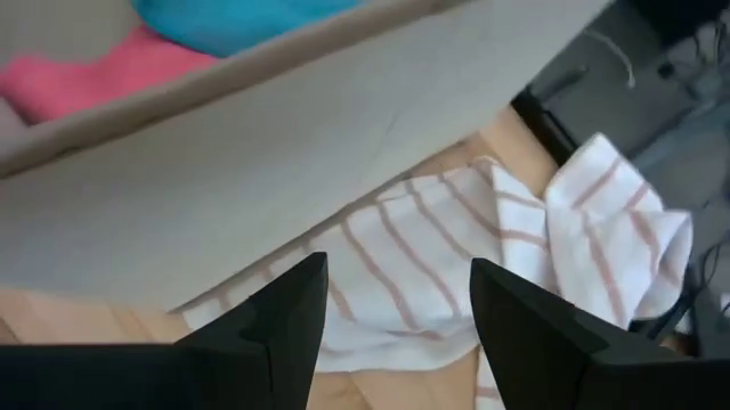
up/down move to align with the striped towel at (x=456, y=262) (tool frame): Down 0.078 m.
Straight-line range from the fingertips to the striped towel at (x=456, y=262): 0.172 m.
